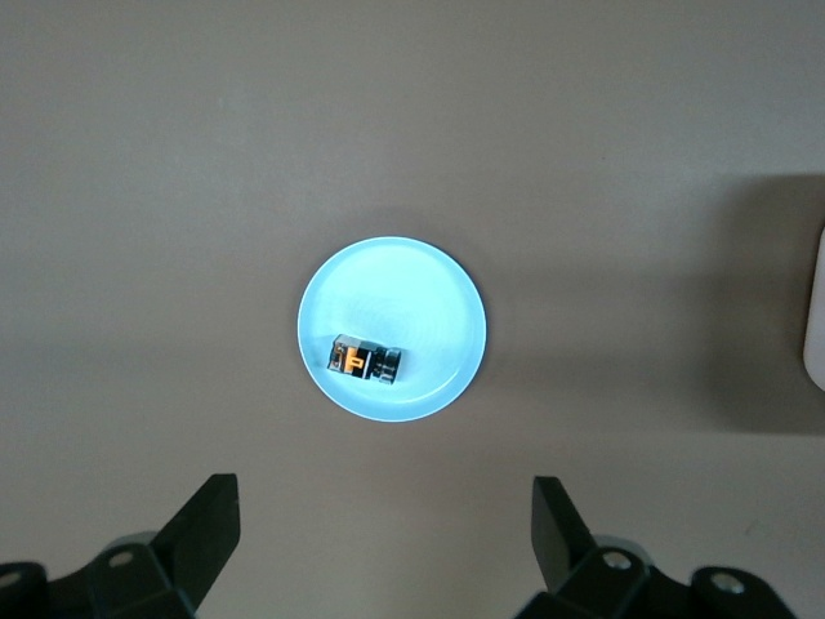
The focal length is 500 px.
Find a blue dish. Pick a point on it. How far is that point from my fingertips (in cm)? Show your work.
Where the fingertips would meet: at (385, 504), depth ≈ 16.4 cm
Blue dish: at (391, 290), depth ≈ 49.7 cm
Forward = object depth - fingertip depth = 49.7 - 16.4 = 33.3 cm
Right of the fingertips ≈ -1.5 cm
Down from the fingertips ≈ -8.6 cm
Total distance = √(forward² + right² + down²) = √(33.3² + (-1.5)² + (-8.6)²) = 34.4 cm
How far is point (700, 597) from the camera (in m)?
0.09
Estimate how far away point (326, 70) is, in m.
0.46
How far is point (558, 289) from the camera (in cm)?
49.1
